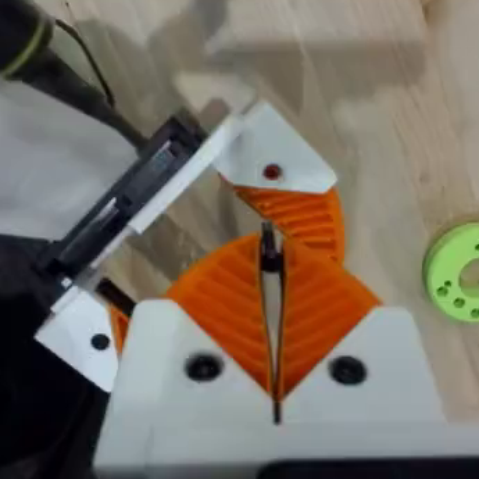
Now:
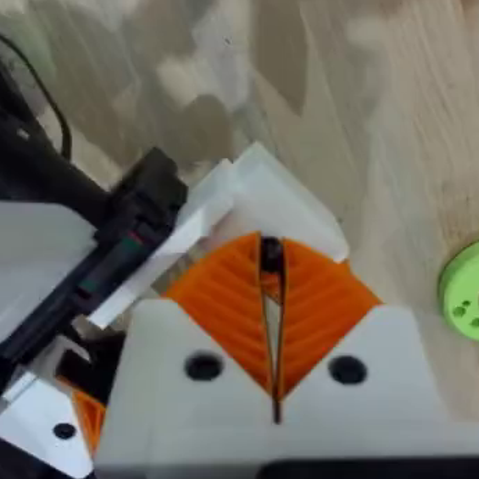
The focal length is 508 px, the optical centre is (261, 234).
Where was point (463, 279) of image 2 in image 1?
[443, 260]
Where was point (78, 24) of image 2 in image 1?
[114, 40]
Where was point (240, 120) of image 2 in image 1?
hidden
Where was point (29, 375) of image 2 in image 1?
[75, 289]
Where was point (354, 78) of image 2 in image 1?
[341, 83]
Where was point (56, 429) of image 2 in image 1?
[93, 340]
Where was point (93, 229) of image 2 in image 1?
[134, 147]
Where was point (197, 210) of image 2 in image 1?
[218, 132]
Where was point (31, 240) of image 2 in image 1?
[96, 140]
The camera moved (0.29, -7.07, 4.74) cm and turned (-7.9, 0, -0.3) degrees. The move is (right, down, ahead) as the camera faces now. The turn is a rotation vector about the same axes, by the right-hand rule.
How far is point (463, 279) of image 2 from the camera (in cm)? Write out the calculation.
Same point in image 1: (443, 260)
Lens distortion: small
Corrected for the turn = (443, 260) rotated by (7.9, 0, 0.3) degrees = (443, 191)
Shift in y = 191 - 279 = -88 px
Pixels from centre = 191 - 234 = -43 px
Depth = (focal length * move down - pixels from centre * move ahead) / shift = (508 * (-7.07) - (-43) * 4.74) / (-88) = (-3591.56 - (-203.82)) / (-88) = -3387.74 / (-88) = 38.5 cm
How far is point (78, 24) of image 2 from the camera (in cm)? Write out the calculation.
Same point in image 1: (114, 40)
Lens distortion: small
Corrected for the turn = (114, 40) rotated by (7.9, 0, 0.3) degrees = (106, -46)
Shift in y = -46 - 24 = -70 px
Pixels from centre = -46 - 234 = -280 px
Depth = (focal length * move down - pixels from centre * move ahead) / shift = (508 * (-7.07) - (-280) * 4.74) / (-70) = (-3591.56 - (-1327.2)) / (-70) = -2264.36 / (-70) = 32.3 cm
